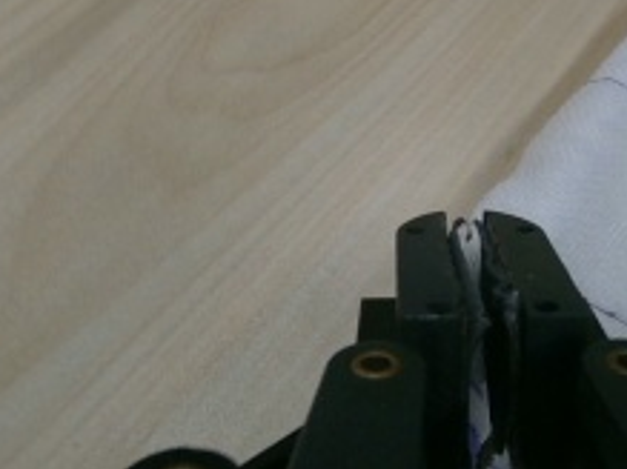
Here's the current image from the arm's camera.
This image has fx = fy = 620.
Question: Give me the depth of the point at (x=542, y=418). Tell me briefly.
Answer: The point at (x=542, y=418) sits about 2.8 in away.

Question: camera distance: the point at (x=459, y=67) less than the point at (x=207, y=418)? Answer yes or no.
Answer: No

Question: Range to the point at (x=213, y=193)? Tell me briefly.
Answer: The camera is 5.3 in from the point at (x=213, y=193).

Question: How far is the point at (x=101, y=384) from the point at (x=459, y=67)? Tell me briefly.
Answer: It comes to 4.1 in.

Question: Depth reading at the point at (x=107, y=318)? Tell me briefly.
Answer: Roughly 4.9 in.

Question: How far away from the viewer does the point at (x=101, y=384) sit? Tell me briefly.
Answer: Around 4.7 in.

Question: What is the depth value of the point at (x=556, y=235)? Tell me briefly.
Answer: 4.7 in, roughly.

Question: How far do you reckon the point at (x=213, y=193) is from the point at (x=542, y=418)? Tell me briefly.
Answer: Close to 3.4 in.

